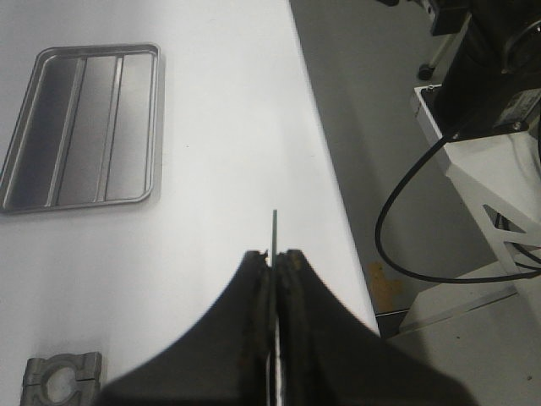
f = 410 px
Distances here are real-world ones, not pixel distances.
Pixel (291, 262) and pixel (155, 78) sit about 43.6 cm from each other.
Looking through the camera, pixel (435, 136) is about 46.0 cm away.
Pixel (215, 102) lies at roughly 47.9 cm from the camera.
Pixel (407, 78) lies at roughly 176.3 cm from the camera.
Pixel (291, 262) lies at roughly 11.4 cm from the camera.
As the crow flies, pixel (435, 136) to pixel (265, 88) is 20.2 cm.
